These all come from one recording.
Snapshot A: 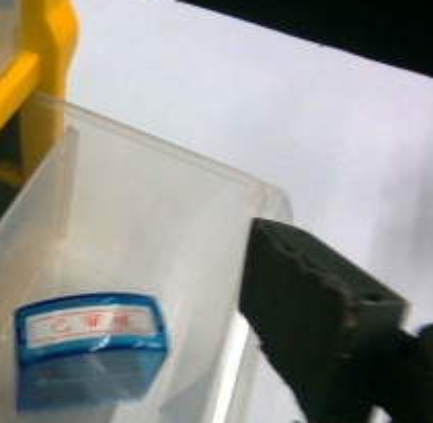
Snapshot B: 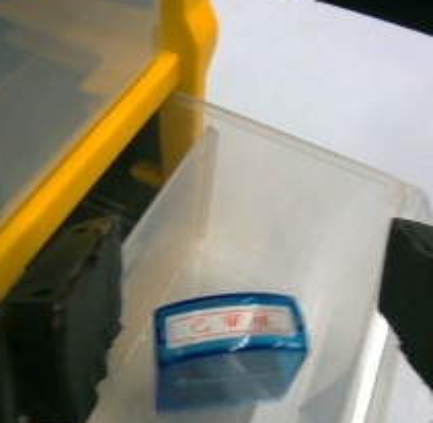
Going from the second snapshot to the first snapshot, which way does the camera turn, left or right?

Right.

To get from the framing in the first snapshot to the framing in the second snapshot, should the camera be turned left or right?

Left.

